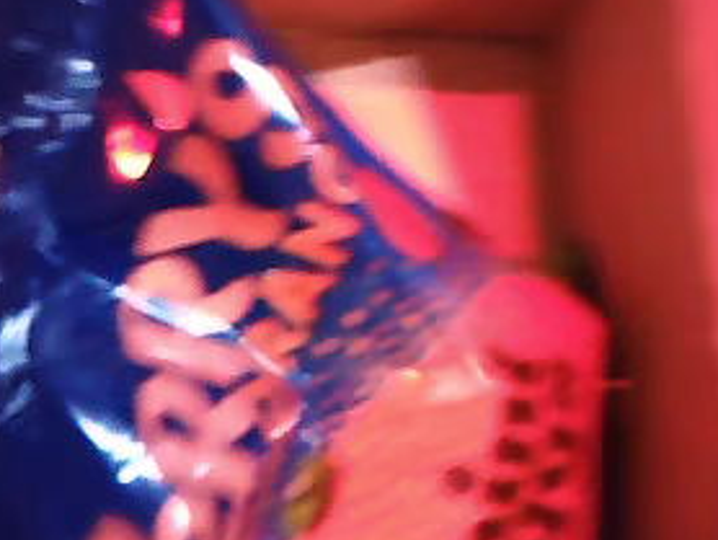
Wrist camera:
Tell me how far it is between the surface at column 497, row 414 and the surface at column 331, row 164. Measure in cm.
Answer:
4.0
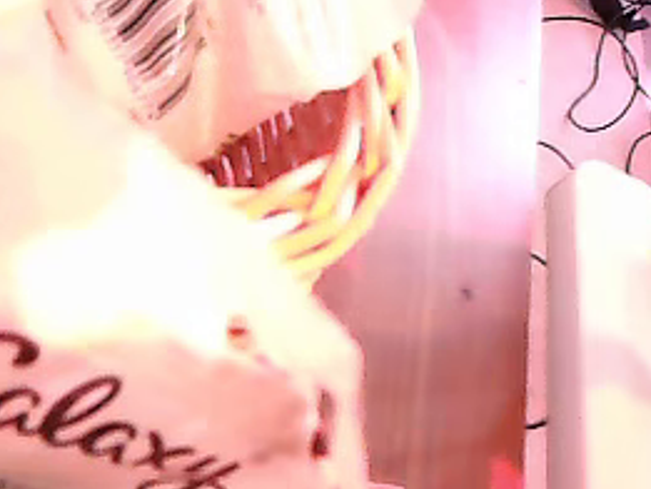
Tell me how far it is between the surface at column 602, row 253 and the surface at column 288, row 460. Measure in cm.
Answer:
41.1
